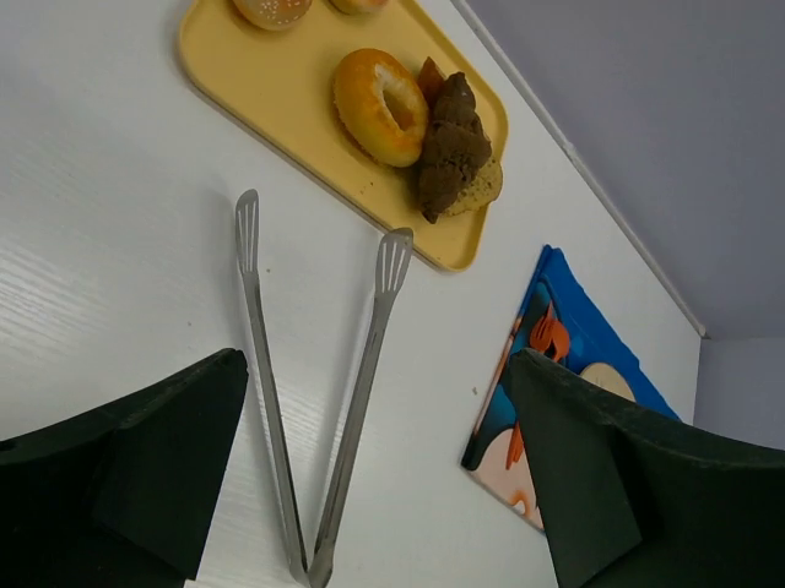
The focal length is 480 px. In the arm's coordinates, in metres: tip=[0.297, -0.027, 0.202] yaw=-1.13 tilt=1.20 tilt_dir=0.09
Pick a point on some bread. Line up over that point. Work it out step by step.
Bread: pixel (380, 103)
Going straight down, the gripper lands at: (181, 370)
Error right in the image ≈ 0.121 m
Error up in the image ≈ 0.207 m
Image right, in the arm's axes = (cos(yaw), sin(yaw)) = (cos(-1.13), sin(-1.13)) = (0.427, -0.904)
Image up, in the arm's axes = (-sin(yaw), cos(yaw)) = (0.904, 0.427)
Move = error right * image right + error up * image up = 0.121 * (0.427, -0.904) + 0.207 * (0.904, 0.427) = (0.239, -0.021) m
New position = tip + move = (0.297, -0.027) + (0.239, -0.021) = (0.536, -0.048) m
Length of the move = sqrt(0.239^2 + (-0.021)^2) = 0.240 m
Already lined up (within 0.02 m)? 0.240 >= 0.02, so no
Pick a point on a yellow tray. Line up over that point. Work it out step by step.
Yellow tray: pixel (268, 79)
Going straight down, the gripper lands at: (181, 370)
Error right in the image ≈ 0.044 m
Error up in the image ≈ 0.216 m
Image right, in the arm's axes = (cos(yaw), sin(yaw)) = (cos(-1.13), sin(-1.13)) = (0.427, -0.904)
Image up, in the arm's axes = (-sin(yaw), cos(yaw)) = (0.904, 0.427)
Move = error right * image right + error up * image up = 0.044 * (0.427, -0.904) + 0.216 * (0.904, 0.427) = (0.214, 0.052) m
New position = tip + move = (0.297, -0.027) + (0.214, 0.052) = (0.511, 0.025) m
Length of the move = sqrt(0.214^2 + 0.052^2) = 0.220 m
Already lined up (within 0.02 m)? 0.220 >= 0.02, so no
